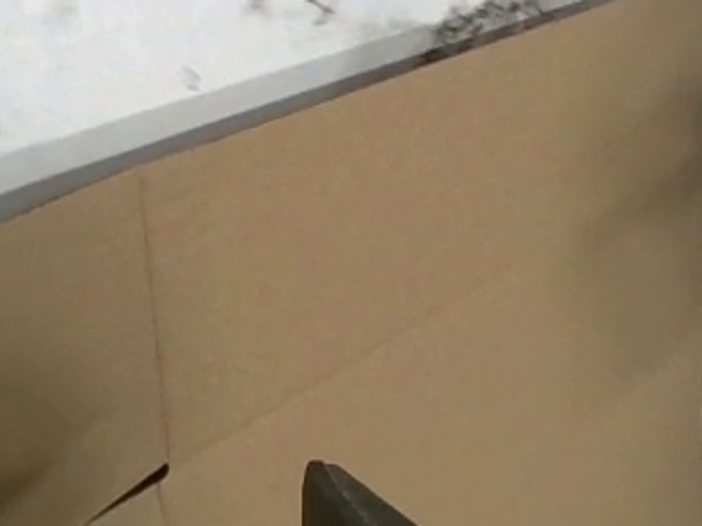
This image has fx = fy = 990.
camera distance: the point at (x=222, y=385) less than the point at (x=684, y=271)? True or false? Answer: true
how much deeper in the frame is the point at (x=367, y=341) than the point at (x=273, y=218) Answer: approximately 3cm
Does the camera see the point at (x=126, y=332) at a greater distance than the point at (x=383, y=158)? True or false? Answer: false
